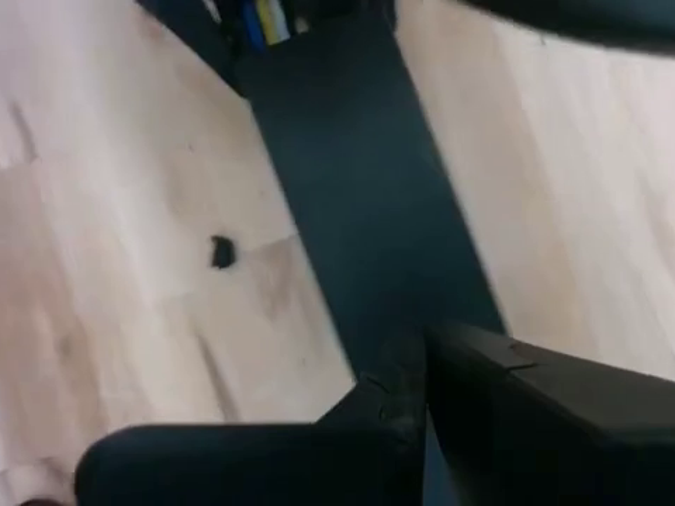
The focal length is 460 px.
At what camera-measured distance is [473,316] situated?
0.132 metres

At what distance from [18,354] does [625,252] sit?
26.3 centimetres

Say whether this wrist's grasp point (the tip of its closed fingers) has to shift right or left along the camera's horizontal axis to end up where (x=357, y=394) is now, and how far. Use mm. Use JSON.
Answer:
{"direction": "left", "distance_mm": 18}

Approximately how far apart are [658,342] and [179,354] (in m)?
0.200

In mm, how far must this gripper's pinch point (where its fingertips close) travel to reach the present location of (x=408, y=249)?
35

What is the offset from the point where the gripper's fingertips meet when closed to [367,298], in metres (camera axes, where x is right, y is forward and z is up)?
(-0.011, 0.030, 0.005)

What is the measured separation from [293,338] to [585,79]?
0.161 metres

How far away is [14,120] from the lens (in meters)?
0.213

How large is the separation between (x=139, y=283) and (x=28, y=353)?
60 millimetres

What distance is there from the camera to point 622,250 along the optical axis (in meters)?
0.175

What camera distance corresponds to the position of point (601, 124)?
0.176 meters

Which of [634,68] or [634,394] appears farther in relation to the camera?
[634,68]

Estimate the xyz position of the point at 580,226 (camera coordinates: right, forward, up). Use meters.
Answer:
(0.099, 0.177, 0.011)

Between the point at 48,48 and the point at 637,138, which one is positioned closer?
the point at 637,138

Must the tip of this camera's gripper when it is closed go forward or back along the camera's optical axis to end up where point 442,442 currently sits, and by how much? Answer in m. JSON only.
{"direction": "back", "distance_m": 0.024}

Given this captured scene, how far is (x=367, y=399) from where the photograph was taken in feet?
0.217

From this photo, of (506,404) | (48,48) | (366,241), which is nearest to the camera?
(506,404)

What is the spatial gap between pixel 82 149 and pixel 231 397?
12.5cm

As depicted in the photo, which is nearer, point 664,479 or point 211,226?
point 664,479

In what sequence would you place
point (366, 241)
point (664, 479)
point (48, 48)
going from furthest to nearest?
1. point (48, 48)
2. point (366, 241)
3. point (664, 479)

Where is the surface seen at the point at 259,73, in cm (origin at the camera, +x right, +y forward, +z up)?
(-2.4, 14.4, 5.6)

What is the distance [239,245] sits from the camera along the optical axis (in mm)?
198

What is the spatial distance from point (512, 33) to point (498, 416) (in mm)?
172

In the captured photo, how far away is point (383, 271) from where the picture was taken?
0.449 ft

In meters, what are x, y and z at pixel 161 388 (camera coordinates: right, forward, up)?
(-0.076, 0.204, -0.059)

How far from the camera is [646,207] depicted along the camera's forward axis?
0.173 m

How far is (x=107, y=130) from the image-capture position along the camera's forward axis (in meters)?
0.207
